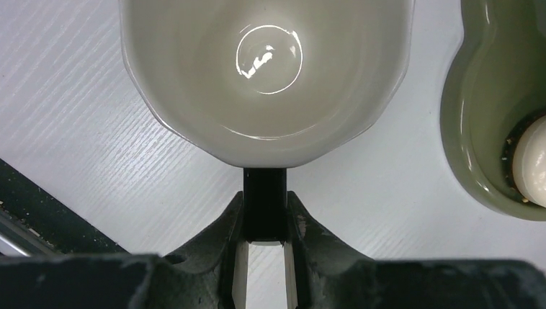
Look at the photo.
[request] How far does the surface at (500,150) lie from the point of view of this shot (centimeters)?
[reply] Close to 22.8 centimeters.
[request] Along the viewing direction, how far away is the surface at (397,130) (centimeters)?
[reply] That's 22.5 centimeters.
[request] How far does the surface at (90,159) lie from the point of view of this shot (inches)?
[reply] It's about 7.8 inches away.
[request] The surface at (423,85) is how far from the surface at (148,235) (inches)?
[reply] It's about 8.7 inches.
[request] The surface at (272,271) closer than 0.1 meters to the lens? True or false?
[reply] False
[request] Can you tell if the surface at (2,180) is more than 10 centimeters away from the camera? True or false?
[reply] True
